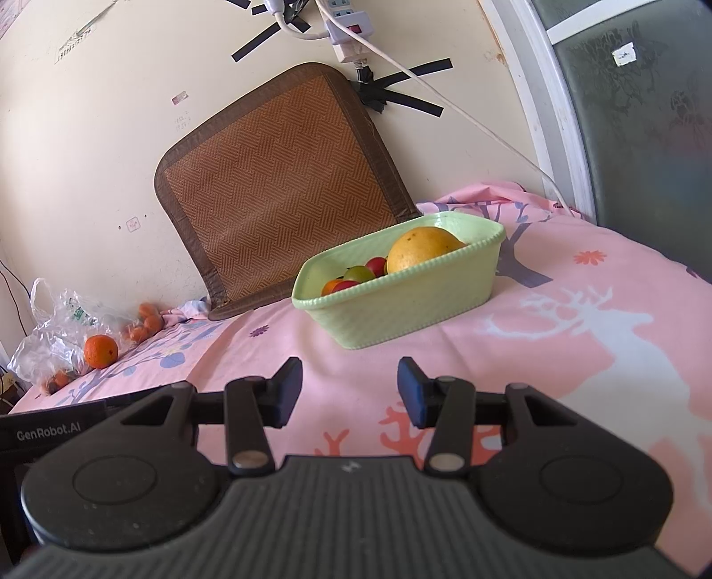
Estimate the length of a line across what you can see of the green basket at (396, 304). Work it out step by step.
Real size ≈ 14.5 cm
Opposite edges: (307, 312), (500, 244)
Size in the image = sqrt((500 - 307)^2 + (312 - 244)^2) = 205 px
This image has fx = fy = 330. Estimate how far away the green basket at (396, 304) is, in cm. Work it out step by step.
Distance from the camera = focal length * real size / size in the image = 330 * 14.5 / 205 = 23.3 cm
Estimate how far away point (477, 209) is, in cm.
47.9
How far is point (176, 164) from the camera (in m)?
0.501
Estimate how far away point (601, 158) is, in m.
0.334
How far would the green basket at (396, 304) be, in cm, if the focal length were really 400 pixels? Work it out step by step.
Distance from the camera = focal length * real size / size in the image = 400 * 14.5 / 205 = 28.3 cm
